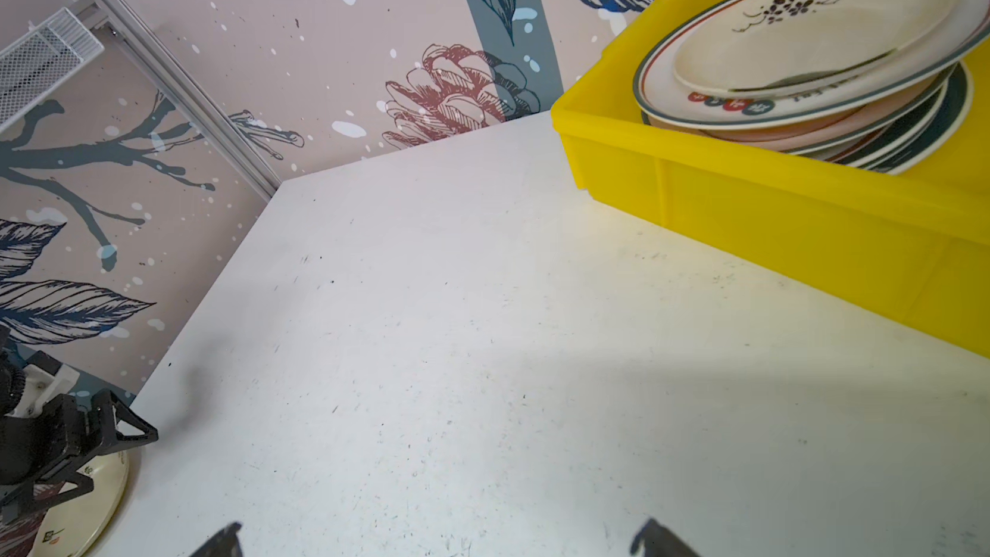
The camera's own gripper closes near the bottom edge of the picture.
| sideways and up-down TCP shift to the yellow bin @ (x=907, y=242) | 228 millimeters right, then 31 millimeters up |
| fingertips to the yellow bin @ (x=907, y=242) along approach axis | 132 millimeters |
